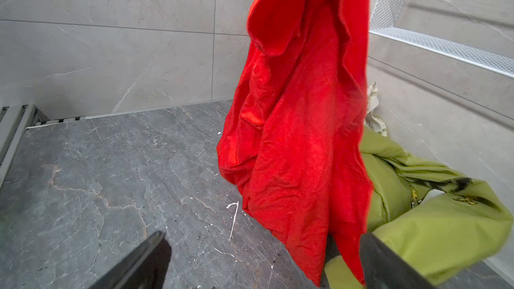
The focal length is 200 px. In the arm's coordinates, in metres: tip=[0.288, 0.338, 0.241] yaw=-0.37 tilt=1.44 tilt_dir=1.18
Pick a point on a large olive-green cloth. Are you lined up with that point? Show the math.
Large olive-green cloth: at (444, 233)
Where the gripper would land, going straight down: below the image
Offset right in the image: about 0.252 m
Offset up in the image: about 0.081 m
Image right, in the arm's axes = (cos(yaw), sin(yaw)) = (cos(-0.37), sin(-0.37)) = (0.932, -0.362)
Image up, in the arm's axes = (-sin(yaw), cos(yaw)) = (0.362, 0.932)
Move = offset right * image right + offset up * image up = 0.252 * (0.932, -0.362) + 0.081 * (0.362, 0.932) = (0.264, -0.016) m
Target = tip + move = (0.288, 0.338) + (0.264, -0.016) = (0.552, 0.322) m
Distance to move = sqrt(0.264^2 + (-0.016)^2) = 0.264 m
Lined up (within 0.02 m)? 0.264 >= 0.02, so no
